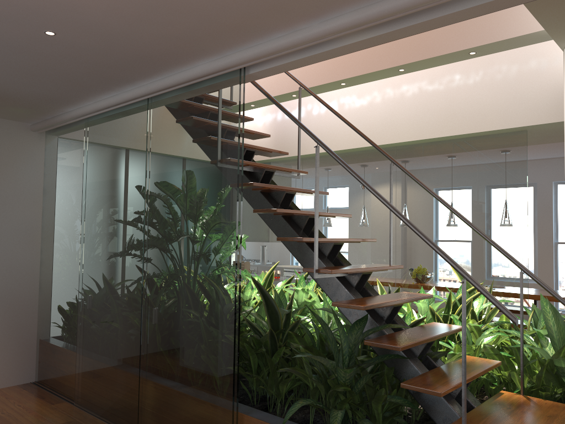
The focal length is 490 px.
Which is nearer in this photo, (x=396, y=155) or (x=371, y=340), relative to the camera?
(x=371, y=340)

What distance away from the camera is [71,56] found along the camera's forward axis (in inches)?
109

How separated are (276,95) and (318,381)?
293 cm

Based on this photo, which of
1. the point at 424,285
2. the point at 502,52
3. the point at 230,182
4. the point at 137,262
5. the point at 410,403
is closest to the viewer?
the point at 410,403

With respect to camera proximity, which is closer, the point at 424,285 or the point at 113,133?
the point at 113,133

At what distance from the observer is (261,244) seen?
19.7ft

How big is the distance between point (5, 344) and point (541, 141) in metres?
5.12

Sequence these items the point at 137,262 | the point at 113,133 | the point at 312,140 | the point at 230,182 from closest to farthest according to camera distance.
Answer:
the point at 230,182, the point at 137,262, the point at 113,133, the point at 312,140

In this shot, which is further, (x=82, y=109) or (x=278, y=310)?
(x=82, y=109)

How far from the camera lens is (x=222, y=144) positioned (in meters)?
2.80

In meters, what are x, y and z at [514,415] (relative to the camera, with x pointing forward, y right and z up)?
(2.31, 1.09, -0.96)

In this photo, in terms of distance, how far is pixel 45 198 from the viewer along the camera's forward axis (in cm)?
449

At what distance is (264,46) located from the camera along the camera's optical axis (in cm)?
247

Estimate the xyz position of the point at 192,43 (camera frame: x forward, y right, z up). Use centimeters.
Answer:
(254, -47, 87)

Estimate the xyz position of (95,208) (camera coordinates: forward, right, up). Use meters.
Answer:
(3.77, -1.44, 0.03)

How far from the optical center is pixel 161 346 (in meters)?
3.10

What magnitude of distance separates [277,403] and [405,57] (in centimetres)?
268

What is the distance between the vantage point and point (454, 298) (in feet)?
12.0

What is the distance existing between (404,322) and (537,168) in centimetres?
661

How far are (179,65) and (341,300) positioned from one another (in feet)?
5.45

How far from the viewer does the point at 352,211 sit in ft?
16.9

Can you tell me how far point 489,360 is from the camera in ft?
8.87

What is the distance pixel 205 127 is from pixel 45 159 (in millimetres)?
2376
